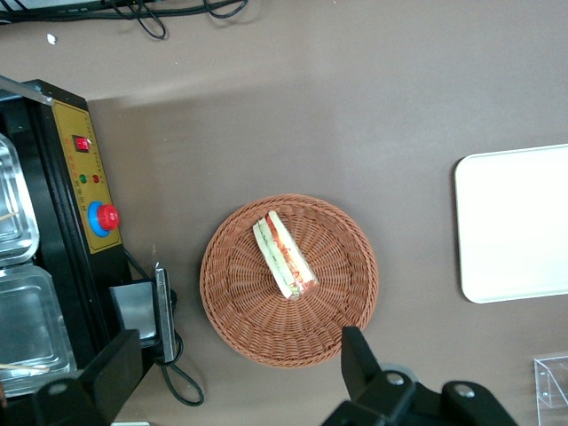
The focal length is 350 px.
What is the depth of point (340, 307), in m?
0.611
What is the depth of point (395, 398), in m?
0.096
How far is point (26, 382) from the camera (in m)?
0.520
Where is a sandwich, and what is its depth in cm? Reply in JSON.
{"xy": [284, 254], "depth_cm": 51.7}
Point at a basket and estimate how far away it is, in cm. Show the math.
Position in the image: (240, 311)
Opposite edges: (226, 342), (349, 218)
Span in the image = sqrt((349 - 226)^2 + (342 - 218)^2) = 175 px
Real span: about 29.4 cm
Depth = focal length * real span / span in the image = 350 * 29.4 / 175 = 58.8 cm
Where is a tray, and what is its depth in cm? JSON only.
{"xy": [515, 223], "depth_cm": 60.5}
